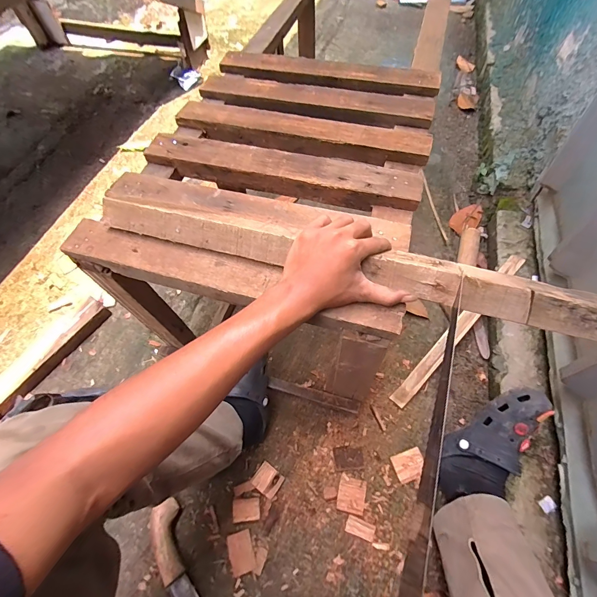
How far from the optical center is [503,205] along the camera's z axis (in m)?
0.947

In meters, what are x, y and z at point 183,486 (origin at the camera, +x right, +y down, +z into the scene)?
(-0.159, 0.257, 0.475)

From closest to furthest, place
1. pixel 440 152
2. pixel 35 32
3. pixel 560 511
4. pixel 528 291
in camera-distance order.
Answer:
pixel 528 291, pixel 560 511, pixel 440 152, pixel 35 32

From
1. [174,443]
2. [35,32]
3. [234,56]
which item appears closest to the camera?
[174,443]

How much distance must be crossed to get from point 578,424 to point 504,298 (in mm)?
410

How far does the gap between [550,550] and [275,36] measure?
1175 mm

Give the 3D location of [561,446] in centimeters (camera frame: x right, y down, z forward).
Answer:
(47.0, 26.3, 61.3)

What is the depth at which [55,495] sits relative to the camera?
0.726 feet

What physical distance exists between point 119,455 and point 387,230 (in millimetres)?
380

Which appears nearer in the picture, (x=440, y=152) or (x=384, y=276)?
(x=384, y=276)

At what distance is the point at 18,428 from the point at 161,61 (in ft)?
5.859

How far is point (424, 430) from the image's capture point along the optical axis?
0.721 metres

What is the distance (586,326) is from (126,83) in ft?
6.111

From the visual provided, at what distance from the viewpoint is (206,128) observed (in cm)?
59.8

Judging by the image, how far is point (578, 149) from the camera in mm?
689

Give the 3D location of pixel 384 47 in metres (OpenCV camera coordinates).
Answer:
(0.431, -1.260, 1.595)

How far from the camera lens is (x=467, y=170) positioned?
1126mm

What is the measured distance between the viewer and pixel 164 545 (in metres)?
0.633

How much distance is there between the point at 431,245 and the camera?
0.968m

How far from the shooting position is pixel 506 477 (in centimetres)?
60.6

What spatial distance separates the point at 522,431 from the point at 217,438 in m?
0.512

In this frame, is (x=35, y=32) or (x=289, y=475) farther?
(x=35, y=32)
